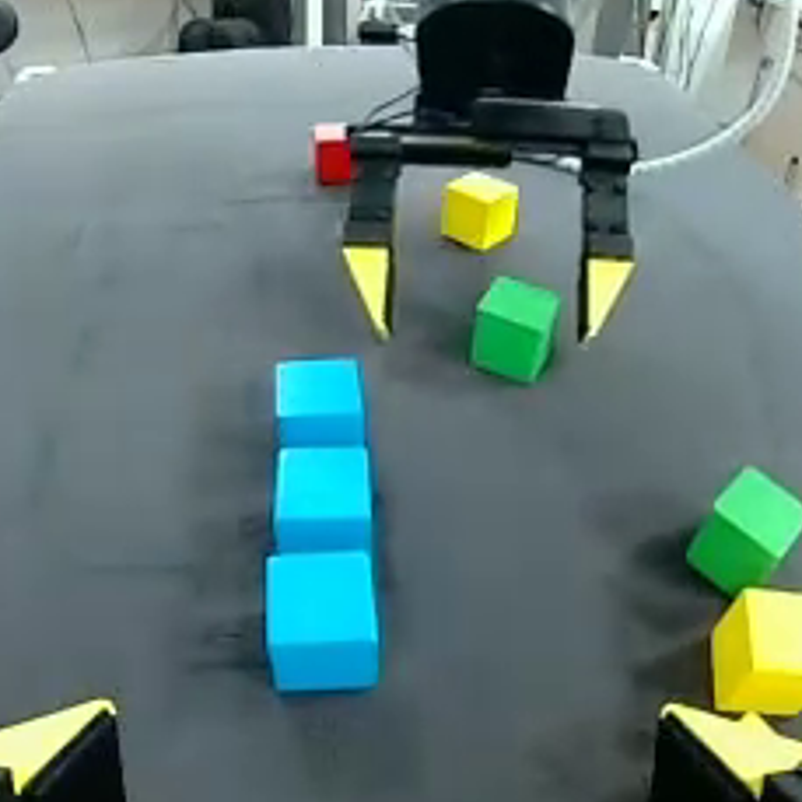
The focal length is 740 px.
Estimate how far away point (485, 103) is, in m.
0.311
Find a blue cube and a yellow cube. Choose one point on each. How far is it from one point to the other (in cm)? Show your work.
Blue cube: pixel (323, 621), depth ≈ 19.8 cm
Yellow cube: pixel (775, 660), depth ≈ 18.8 cm
Gap across the image ≈ 13.2 cm
Depth gap = 19.8 − 18.8 = 1.0 cm
Total distance = √(gap across the image² + depth gap²) = √(13.2² + 1.0²) = 13.2 cm
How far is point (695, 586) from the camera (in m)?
0.243
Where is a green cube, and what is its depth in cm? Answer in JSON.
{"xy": [758, 516], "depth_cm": 22.6}
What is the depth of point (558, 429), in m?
0.296
